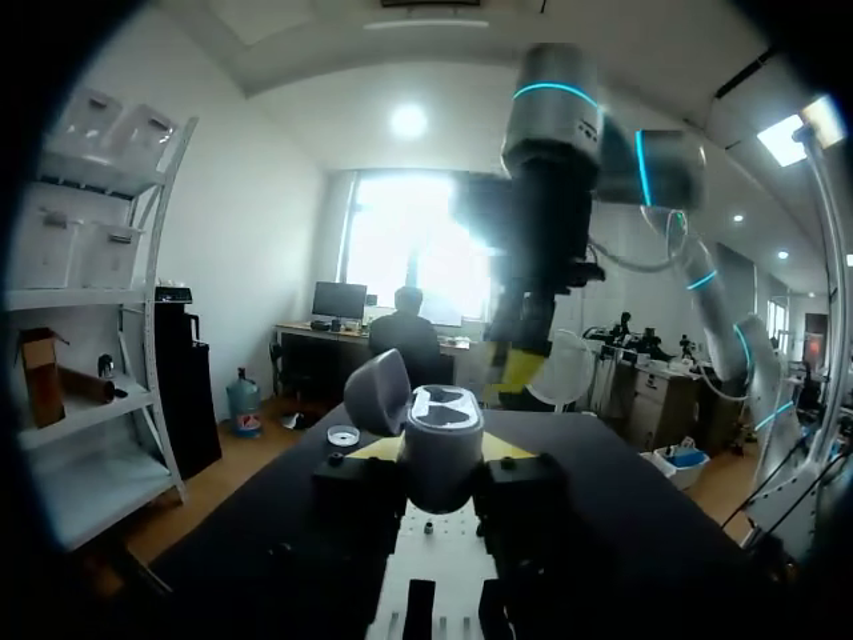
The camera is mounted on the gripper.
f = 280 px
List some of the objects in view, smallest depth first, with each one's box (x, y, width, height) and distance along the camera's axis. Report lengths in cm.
- small white round lid: [327, 425, 33, 22], 47.5 cm
- white chair: [526, 329, 68, 84], 115.9 cm
- white drawer cabinet: [626, 371, 71, 80], 126.0 cm
- blue water jug: [227, 368, 34, 69], 148.9 cm
- black computer monitor: [312, 281, 55, 39], 261.1 cm

